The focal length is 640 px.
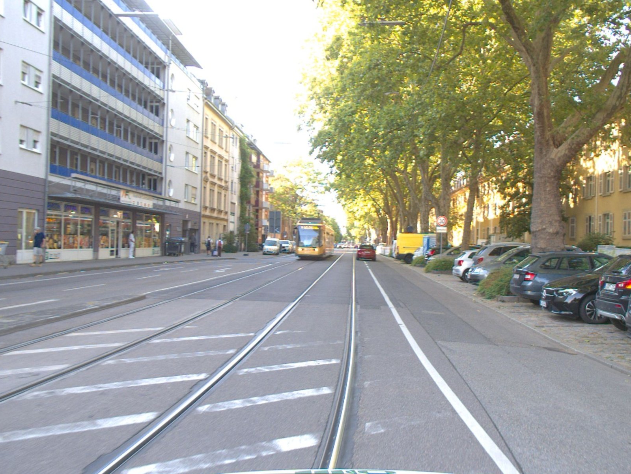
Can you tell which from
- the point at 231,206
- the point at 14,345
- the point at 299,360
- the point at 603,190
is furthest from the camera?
the point at 231,206

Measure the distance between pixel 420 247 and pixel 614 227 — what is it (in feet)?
47.1

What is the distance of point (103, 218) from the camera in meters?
38.6

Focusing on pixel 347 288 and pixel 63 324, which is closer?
pixel 63 324

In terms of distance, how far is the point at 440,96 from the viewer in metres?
25.8

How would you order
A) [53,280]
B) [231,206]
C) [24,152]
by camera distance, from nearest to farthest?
[53,280] < [24,152] < [231,206]

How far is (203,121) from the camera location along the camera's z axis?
6303 centimetres

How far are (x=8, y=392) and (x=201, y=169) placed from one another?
57.0 meters

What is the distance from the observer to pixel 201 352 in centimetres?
878

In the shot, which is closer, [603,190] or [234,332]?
[234,332]

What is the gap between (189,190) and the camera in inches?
2287

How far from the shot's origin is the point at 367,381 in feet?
23.4

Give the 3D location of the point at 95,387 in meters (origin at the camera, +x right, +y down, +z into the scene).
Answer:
(-2.26, 1.47, 6.53)

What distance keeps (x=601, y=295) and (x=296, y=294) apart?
336 inches

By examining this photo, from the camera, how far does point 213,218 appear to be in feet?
222

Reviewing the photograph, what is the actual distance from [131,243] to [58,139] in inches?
437

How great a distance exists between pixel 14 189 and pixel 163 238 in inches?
875

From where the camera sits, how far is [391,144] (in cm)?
4078

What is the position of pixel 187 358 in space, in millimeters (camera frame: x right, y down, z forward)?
(-1680, 1517, 8380)

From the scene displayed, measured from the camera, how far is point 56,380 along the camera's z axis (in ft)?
22.6

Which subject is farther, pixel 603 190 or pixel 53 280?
pixel 603 190

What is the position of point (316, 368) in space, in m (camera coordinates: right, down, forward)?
(0.01, 1.54, 7.84)

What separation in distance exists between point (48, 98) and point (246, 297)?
19261 millimetres
